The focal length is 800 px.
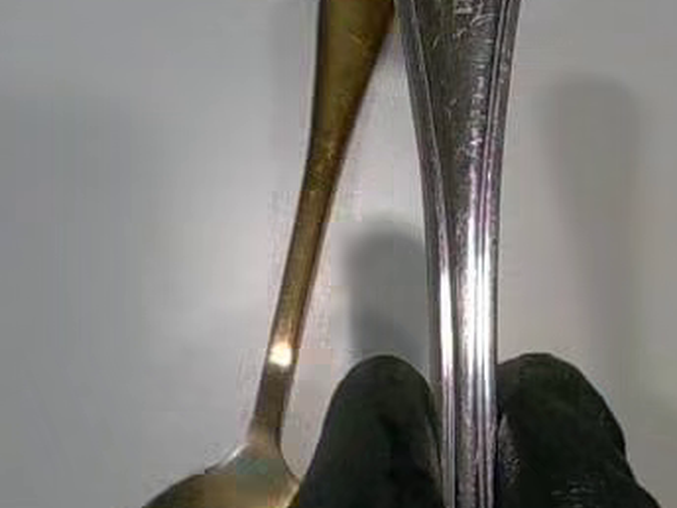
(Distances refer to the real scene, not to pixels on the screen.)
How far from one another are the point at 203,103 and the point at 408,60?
0.241 feet

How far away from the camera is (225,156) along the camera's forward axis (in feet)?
0.533

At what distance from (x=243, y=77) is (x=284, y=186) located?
28mm

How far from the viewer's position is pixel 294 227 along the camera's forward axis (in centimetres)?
15.7

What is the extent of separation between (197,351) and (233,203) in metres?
0.031

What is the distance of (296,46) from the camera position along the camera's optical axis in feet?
0.584

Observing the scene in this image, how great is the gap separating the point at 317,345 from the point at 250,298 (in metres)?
0.015

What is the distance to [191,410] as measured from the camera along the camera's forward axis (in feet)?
0.450

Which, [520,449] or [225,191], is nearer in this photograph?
[520,449]

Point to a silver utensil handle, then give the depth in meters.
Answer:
[457, 140], 0.097 meters

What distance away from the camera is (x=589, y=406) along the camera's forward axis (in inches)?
3.16

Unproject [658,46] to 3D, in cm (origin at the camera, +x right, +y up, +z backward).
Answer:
(7.6, 4.9, -18.8)

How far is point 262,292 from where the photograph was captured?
150mm

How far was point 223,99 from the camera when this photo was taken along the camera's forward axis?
0.555 feet

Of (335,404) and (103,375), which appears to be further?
(103,375)

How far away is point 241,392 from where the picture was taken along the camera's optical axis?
0.458 ft

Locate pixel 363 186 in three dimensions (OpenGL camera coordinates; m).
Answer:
(0.005, 0.013, -0.162)

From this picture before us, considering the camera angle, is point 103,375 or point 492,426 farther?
point 103,375
